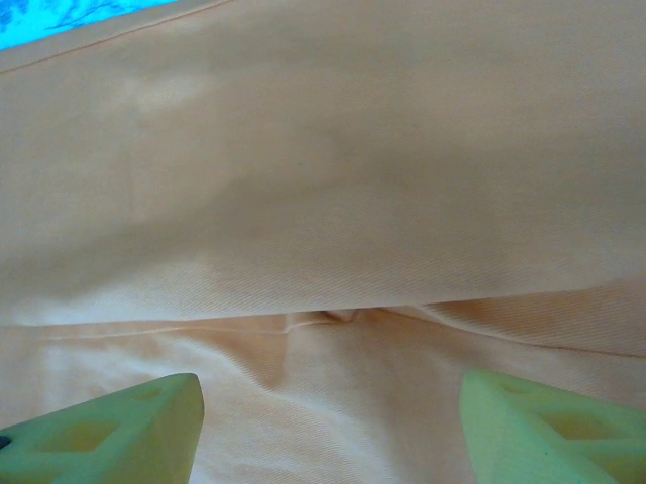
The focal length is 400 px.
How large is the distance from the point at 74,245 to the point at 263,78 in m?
0.188

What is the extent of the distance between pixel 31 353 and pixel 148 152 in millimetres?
194

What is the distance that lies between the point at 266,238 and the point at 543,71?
15.9cm

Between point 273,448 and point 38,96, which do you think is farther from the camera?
point 38,96

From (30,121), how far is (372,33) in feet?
0.880

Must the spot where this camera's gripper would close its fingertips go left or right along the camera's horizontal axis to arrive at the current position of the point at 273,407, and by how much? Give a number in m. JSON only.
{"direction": "left", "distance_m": 0.032}

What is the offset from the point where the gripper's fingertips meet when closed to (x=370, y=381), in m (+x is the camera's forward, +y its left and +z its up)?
(0.113, -0.022, -0.038)

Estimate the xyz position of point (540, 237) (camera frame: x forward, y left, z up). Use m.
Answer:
(0.176, -0.096, 0.002)

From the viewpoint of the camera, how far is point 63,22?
281mm

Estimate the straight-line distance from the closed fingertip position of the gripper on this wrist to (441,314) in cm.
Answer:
10.7

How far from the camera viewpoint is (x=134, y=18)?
0.257 meters

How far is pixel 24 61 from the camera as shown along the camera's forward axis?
297 mm

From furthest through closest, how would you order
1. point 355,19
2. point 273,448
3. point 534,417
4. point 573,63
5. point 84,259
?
point 84,259 → point 273,448 → point 355,19 → point 573,63 → point 534,417

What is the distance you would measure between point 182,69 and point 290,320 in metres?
0.169

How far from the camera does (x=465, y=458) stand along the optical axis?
0.190 meters

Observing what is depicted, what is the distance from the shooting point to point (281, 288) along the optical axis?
21.2 cm

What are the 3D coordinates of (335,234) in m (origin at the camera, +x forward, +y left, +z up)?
(0.210, -0.005, 0.004)

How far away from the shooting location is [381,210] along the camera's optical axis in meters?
0.201

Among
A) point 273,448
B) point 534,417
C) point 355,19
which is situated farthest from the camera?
point 273,448

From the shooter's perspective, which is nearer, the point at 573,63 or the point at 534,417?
the point at 534,417

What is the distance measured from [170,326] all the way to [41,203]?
0.149m

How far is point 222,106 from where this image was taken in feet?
0.768

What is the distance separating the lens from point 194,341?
0.248 metres

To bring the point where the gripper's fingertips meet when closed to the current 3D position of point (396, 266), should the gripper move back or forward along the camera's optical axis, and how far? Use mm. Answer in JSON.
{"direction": "forward", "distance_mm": 101}

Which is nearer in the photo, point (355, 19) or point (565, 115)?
point (565, 115)

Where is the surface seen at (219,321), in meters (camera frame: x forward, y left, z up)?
(0.240, 0.065, -0.049)

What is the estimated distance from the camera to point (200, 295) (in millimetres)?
231
